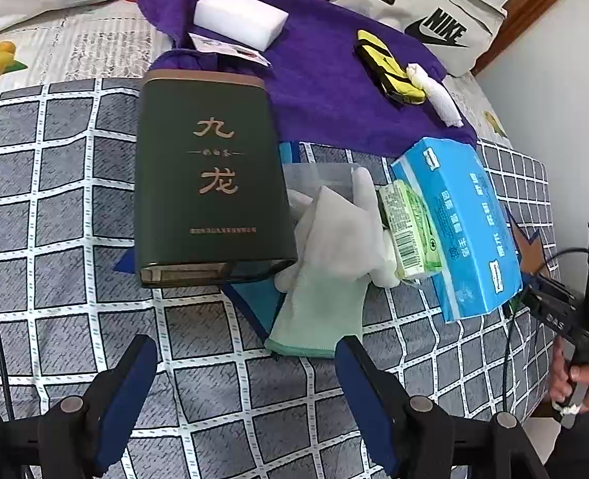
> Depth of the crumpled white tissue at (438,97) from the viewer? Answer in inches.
12.1
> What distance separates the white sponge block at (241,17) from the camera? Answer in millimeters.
243
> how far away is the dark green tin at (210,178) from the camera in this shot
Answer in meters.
0.146
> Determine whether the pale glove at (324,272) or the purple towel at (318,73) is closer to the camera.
pale glove
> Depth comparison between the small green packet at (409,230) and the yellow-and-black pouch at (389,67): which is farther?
yellow-and-black pouch
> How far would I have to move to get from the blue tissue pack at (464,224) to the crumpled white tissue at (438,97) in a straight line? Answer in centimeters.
16.3
